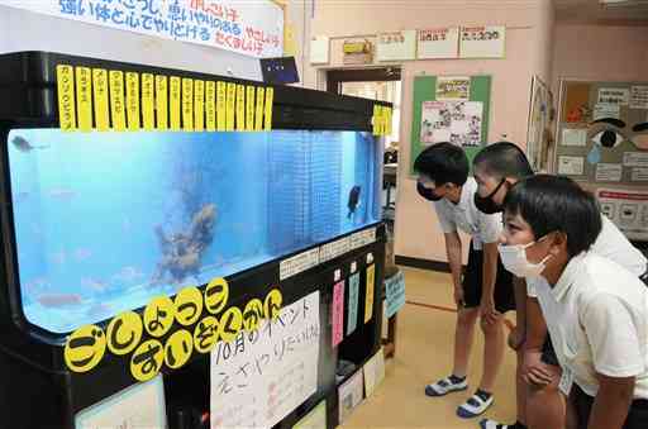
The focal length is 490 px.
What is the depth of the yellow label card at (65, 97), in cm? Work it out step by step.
Edges: (64, 64), (67, 130)
Real size ~ 10.4 cm
Apparent size = sqrt((67 - 64)**2 + (130 - 64)**2) = 66 px
Distance from the camera = focal length * real size / apparent size = 490 * 10.4 / 66 = 77.2 cm
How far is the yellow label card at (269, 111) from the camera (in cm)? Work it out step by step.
Edges: (269, 86), (267, 130)
Real size ~ 10.8 cm
Apparent size = sqrt((269 - 267)**2 + (130 - 86)**2) = 44 px
Distance from the camera = focal length * real size / apparent size = 490 * 10.8 / 44 = 120.3 cm
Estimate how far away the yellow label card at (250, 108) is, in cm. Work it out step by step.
Edges: (250, 86), (249, 131)
Real size ~ 10.5 cm
Apparent size = sqrt((250 - 249)**2 + (131 - 86)**2) = 45 px
Distance from the camera = focal length * real size / apparent size = 490 * 10.5 / 45 = 114.3 cm
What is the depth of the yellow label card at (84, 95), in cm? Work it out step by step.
Edges: (82, 66), (86, 131)
Real size ~ 10.6 cm
Apparent size = sqrt((86 - 82)**2 + (131 - 66)**2) = 65 px
Distance from the camera = focal length * real size / apparent size = 490 * 10.6 / 65 = 79.9 cm
